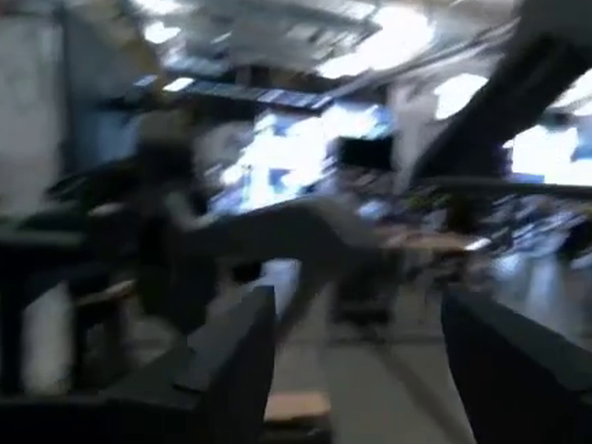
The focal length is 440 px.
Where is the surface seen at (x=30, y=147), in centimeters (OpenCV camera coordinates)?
(-133.9, -37.8, 227.7)

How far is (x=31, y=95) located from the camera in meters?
2.410

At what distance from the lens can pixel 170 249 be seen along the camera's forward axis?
1.381 feet

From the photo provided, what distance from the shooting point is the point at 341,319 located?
11.363ft

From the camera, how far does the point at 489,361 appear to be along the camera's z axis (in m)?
0.077

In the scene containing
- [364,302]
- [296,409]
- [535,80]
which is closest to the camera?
[535,80]

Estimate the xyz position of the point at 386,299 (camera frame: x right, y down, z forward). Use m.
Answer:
(0.737, 0.627, 3.506)

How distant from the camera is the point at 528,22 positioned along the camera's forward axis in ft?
1.121

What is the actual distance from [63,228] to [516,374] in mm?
1152

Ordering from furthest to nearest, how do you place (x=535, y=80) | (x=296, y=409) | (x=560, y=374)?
1. (x=296, y=409)
2. (x=535, y=80)
3. (x=560, y=374)

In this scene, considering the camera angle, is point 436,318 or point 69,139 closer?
point 69,139

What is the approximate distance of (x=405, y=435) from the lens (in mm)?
2087

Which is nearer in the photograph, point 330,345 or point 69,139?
point 69,139

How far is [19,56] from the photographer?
2.335 meters

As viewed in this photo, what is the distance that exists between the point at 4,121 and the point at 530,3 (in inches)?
92.89

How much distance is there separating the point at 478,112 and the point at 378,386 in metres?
2.375

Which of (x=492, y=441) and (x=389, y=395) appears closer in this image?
(x=492, y=441)

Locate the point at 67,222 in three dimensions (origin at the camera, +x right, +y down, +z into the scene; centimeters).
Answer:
(-55.4, 0.0, 109.2)

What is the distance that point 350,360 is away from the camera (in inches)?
110.72

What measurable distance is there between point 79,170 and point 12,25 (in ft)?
5.888

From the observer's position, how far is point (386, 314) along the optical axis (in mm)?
3514

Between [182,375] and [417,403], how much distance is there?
8.474 ft
